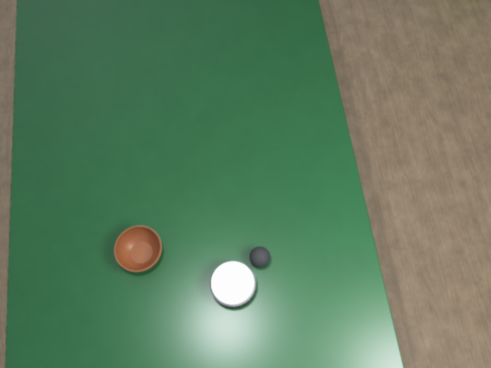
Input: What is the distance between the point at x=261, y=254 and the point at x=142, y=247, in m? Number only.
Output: 0.23
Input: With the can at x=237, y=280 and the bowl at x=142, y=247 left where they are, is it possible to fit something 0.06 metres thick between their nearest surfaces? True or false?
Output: true
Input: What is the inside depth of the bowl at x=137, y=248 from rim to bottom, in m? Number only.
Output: 0.03
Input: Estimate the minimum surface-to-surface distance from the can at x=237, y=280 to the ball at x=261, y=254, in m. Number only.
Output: 0.01
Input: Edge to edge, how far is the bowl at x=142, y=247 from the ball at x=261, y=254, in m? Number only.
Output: 0.16
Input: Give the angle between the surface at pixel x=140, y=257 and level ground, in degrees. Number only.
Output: 0
